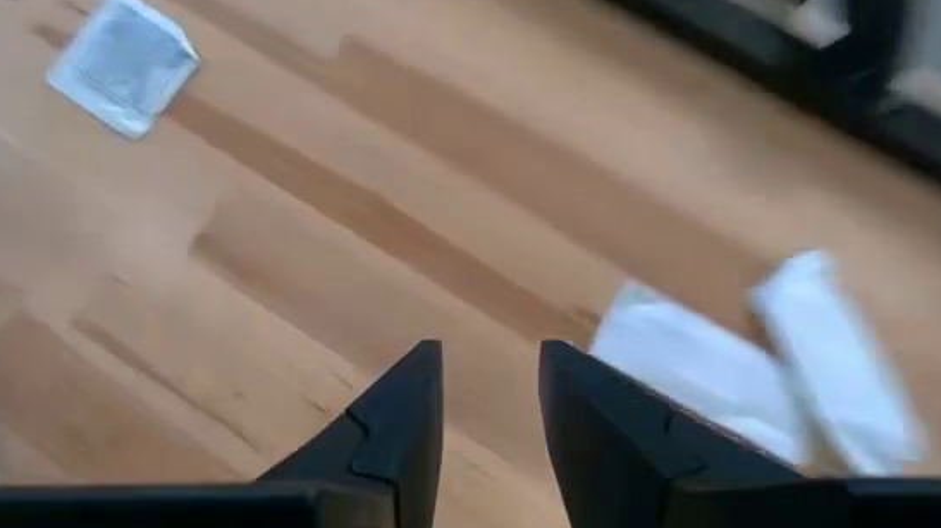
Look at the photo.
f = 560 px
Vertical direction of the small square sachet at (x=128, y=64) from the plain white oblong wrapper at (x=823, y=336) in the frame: up
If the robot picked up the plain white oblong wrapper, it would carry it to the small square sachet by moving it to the left in the frame.
